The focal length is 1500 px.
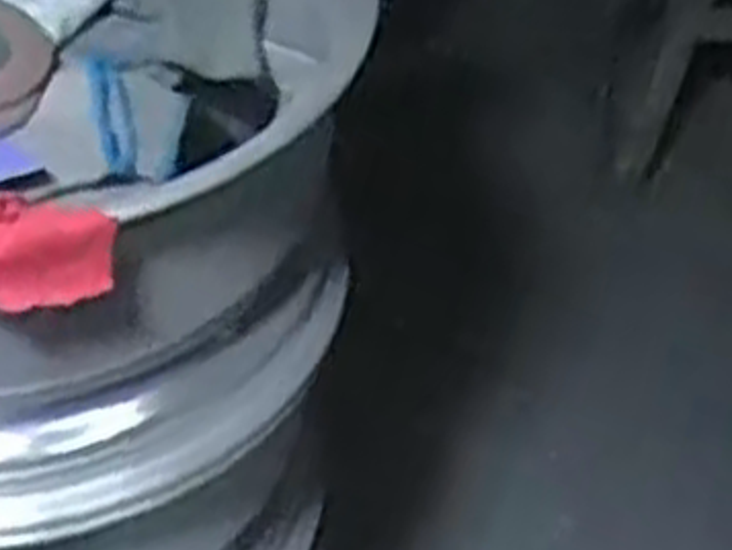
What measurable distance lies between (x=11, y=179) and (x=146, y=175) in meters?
0.076

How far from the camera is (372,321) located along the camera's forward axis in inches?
78.51

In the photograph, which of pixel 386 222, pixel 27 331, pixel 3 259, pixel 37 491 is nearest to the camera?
pixel 3 259

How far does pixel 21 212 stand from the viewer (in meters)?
0.700

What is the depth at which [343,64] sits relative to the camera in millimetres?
842

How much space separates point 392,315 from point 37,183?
1.264 meters

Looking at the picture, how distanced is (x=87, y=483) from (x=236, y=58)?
10.24 inches

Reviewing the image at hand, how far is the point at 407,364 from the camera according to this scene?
2.005 meters

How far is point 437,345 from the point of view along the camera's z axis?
2.014 metres

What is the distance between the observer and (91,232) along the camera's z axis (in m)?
0.707

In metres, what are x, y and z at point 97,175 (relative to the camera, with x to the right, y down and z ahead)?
(-0.137, -0.051, 0.760)

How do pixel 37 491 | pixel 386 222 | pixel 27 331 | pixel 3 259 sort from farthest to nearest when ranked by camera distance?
1. pixel 386 222
2. pixel 37 491
3. pixel 27 331
4. pixel 3 259

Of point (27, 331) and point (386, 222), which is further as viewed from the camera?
point (386, 222)

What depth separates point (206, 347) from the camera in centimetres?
84.7

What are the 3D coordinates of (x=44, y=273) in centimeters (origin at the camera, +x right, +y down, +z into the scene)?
(-15.2, 0.0, 69.9)

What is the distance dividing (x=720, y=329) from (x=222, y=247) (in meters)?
1.295

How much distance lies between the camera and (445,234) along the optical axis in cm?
197.9

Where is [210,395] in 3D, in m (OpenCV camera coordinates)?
(-0.090, 0.069, 0.866)

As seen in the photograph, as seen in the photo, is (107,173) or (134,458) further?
(134,458)

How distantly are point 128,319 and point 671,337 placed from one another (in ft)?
4.298

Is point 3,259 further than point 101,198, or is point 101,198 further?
point 101,198

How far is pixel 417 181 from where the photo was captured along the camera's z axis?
1.946m

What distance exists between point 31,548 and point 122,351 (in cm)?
14.7
